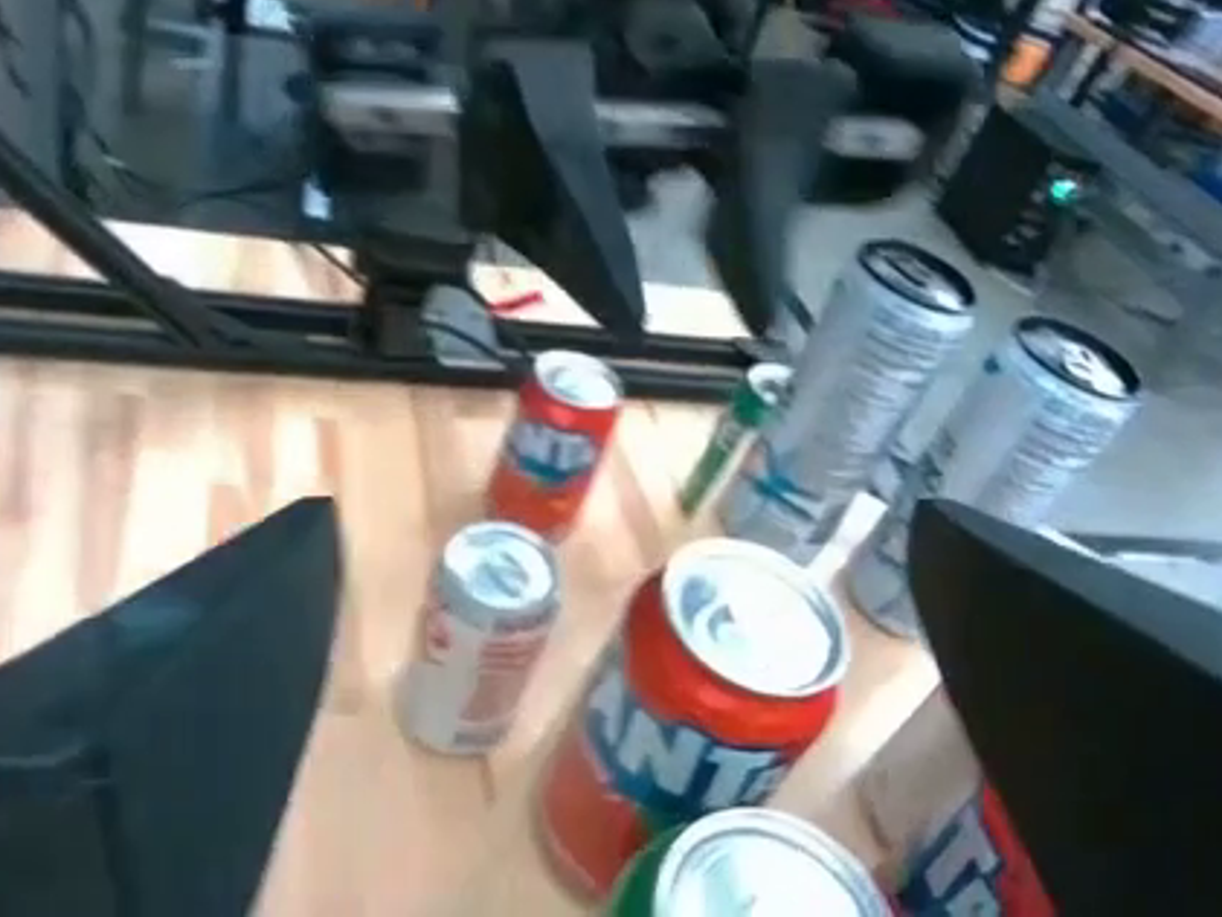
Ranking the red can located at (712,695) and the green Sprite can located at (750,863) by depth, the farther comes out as the red can.
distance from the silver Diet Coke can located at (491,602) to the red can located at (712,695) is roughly 19.5 cm
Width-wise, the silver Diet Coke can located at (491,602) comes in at 5.8 cm.
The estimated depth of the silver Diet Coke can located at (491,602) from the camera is 43.0 cm.
